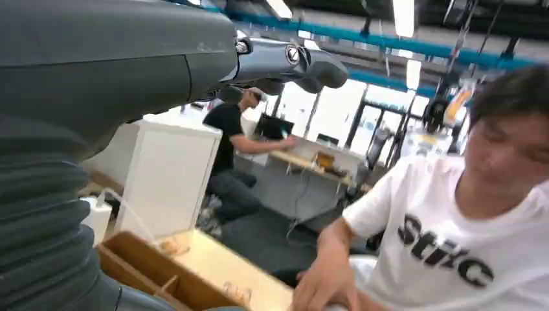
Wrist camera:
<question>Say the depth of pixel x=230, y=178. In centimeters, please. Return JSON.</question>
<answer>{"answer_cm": 188.7}</answer>
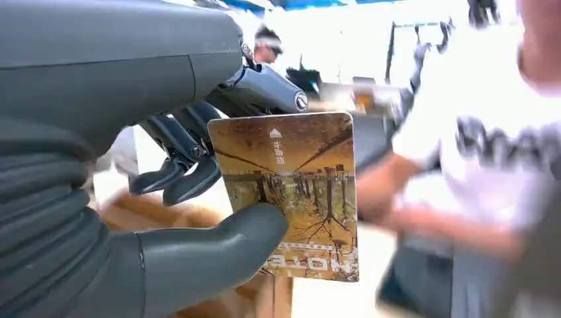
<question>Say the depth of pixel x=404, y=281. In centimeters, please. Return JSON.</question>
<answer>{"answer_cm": 34.4}</answer>
